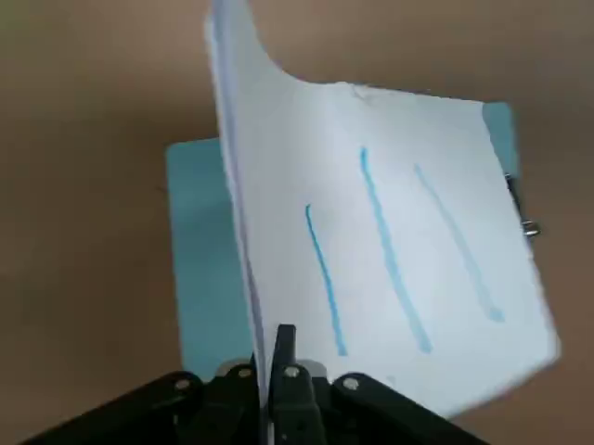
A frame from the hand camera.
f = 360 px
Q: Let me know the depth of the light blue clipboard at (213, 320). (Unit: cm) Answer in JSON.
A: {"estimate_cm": 32.6}
